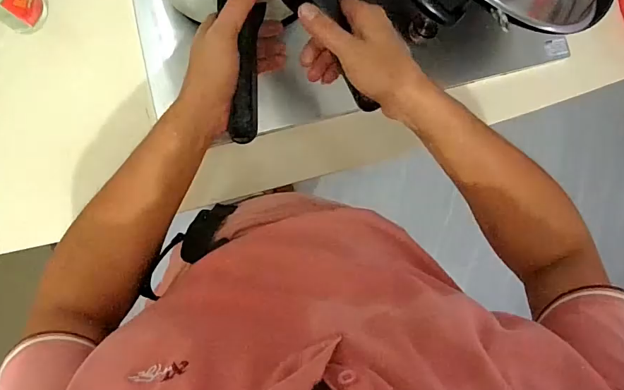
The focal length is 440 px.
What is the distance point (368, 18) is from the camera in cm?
36.3

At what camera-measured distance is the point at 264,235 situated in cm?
39.6

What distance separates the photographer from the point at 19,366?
0.862ft

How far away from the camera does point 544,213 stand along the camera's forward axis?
0.359 meters

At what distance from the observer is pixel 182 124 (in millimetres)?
364

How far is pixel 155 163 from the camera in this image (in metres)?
0.359

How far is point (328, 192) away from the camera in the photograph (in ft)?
4.978
